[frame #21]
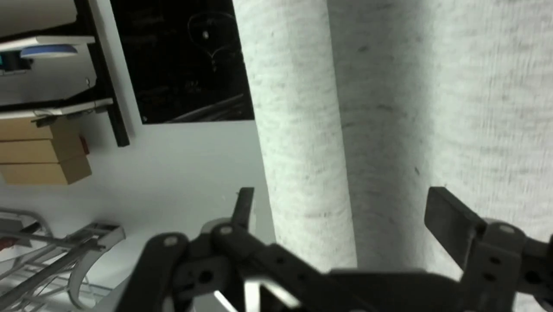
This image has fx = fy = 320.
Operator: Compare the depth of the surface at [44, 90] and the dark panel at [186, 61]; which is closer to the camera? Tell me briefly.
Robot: The dark panel at [186, 61], by the look of it.
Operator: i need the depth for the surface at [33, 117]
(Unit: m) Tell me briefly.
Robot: 1.63 metres from the camera.
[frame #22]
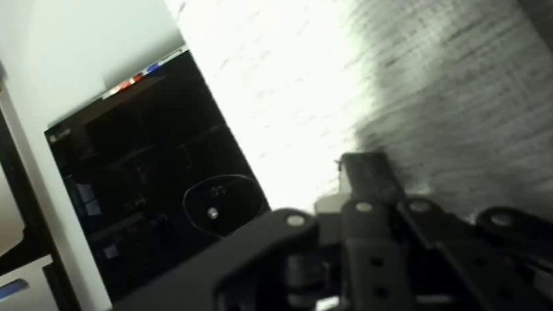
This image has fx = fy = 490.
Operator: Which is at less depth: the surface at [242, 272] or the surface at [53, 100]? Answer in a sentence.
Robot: The surface at [242, 272] is closest.
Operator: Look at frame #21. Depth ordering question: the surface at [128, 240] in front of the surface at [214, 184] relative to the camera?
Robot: No
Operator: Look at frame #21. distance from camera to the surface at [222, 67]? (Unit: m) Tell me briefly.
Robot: Close to 1.58 metres.
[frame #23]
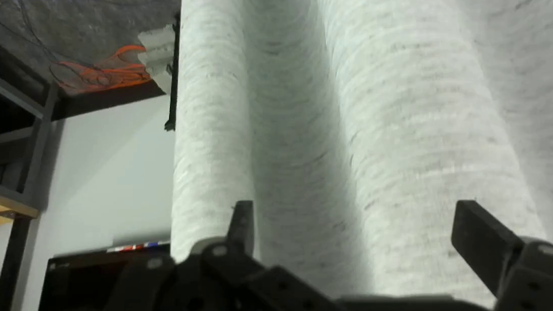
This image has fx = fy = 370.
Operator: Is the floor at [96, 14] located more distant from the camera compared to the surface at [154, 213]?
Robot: Yes
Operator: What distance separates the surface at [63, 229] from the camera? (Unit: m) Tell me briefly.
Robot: About 1.86 metres from the camera.
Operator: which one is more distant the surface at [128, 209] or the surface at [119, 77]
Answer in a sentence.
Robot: My answer is the surface at [119, 77].
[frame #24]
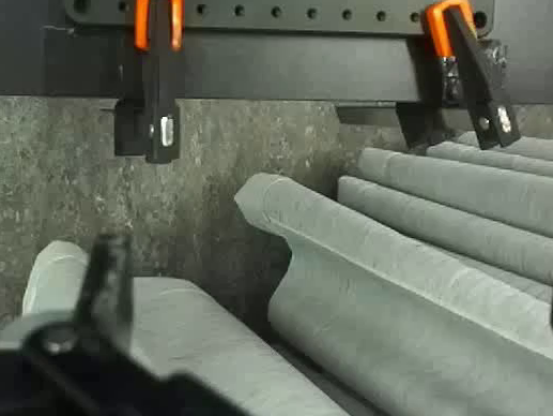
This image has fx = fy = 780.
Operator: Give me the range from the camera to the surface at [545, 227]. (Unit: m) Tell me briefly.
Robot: Close to 0.80 metres.
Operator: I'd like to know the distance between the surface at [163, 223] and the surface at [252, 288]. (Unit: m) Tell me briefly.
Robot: Close to 0.21 metres.
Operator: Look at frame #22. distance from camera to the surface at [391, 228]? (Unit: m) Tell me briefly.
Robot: Around 0.12 metres.
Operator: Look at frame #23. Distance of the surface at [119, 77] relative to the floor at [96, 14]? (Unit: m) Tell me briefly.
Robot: About 0.46 metres.
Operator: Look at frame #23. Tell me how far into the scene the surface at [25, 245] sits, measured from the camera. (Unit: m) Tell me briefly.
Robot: Roughly 1.86 metres from the viewpoint.
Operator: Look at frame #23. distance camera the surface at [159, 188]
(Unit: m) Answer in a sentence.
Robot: That's 1.79 metres.
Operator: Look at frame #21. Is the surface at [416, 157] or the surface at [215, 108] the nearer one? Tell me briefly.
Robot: The surface at [416, 157], it seems.
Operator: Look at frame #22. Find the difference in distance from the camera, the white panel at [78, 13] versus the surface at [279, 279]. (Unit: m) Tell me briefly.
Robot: 1.50 metres, approximately.
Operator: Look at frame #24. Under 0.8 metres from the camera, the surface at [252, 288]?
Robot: No
